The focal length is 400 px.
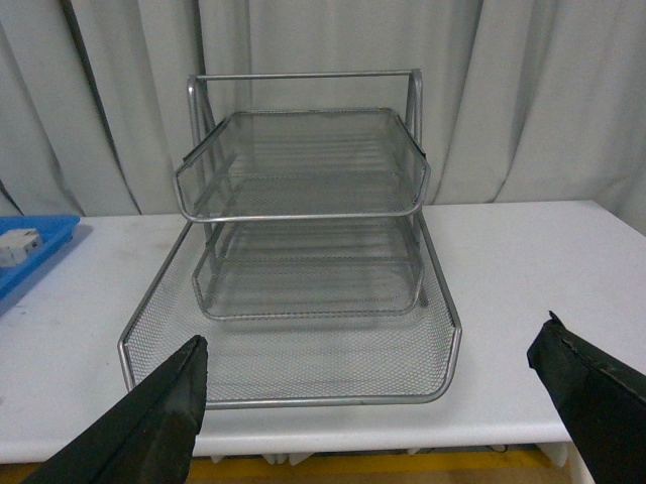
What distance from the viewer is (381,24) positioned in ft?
1.956

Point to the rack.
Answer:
(304,214)

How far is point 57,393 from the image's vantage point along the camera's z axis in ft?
1.360

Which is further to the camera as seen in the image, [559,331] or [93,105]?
[93,105]

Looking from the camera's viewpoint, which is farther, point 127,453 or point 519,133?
point 519,133

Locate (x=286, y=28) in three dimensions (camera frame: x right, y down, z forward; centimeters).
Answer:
(-5.6, -32.9, 60.1)

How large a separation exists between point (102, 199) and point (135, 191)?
0.066 m

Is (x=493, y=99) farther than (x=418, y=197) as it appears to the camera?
Yes

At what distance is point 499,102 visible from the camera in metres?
0.648

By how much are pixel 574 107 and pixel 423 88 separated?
9.86 inches

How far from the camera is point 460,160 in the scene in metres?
0.710

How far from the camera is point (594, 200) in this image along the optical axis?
0.749m

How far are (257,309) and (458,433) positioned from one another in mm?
274

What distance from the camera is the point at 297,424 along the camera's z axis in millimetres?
375

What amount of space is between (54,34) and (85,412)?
1.755 ft

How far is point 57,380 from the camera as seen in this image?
42.9 cm

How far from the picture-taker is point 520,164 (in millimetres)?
694

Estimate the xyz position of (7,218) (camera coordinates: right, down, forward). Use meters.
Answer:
(-0.569, -0.052, 0.717)
